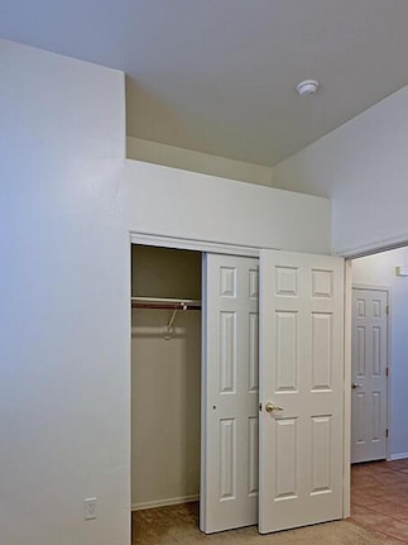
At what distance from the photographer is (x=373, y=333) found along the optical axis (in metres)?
5.68

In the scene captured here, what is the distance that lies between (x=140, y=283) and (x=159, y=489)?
175 cm

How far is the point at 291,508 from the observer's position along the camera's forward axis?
318 centimetres

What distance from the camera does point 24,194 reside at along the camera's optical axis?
2662 millimetres

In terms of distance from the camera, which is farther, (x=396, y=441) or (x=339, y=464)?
(x=396, y=441)

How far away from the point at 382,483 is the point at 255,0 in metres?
4.21

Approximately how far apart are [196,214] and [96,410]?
4.80ft

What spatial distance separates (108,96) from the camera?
120 inches

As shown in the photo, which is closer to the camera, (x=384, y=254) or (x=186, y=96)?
(x=186, y=96)

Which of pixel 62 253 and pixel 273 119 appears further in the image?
pixel 273 119

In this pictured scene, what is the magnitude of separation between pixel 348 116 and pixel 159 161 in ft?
4.77

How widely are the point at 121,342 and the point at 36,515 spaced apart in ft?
3.77

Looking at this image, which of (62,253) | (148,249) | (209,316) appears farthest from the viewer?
(148,249)

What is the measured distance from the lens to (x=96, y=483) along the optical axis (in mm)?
2572

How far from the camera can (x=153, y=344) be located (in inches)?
149

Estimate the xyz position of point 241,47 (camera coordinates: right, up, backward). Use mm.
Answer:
(189, 1245, -2999)

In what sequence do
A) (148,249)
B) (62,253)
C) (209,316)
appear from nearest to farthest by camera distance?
(62,253) → (209,316) → (148,249)

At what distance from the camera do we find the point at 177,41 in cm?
291

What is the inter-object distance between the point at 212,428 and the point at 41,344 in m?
1.37

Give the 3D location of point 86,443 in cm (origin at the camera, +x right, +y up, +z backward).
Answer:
(-72, -104, -258)

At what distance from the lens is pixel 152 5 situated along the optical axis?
2.63 metres

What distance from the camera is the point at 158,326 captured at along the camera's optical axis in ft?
12.5

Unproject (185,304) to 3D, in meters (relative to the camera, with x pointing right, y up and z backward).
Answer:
(-0.16, -0.28, -3.65)
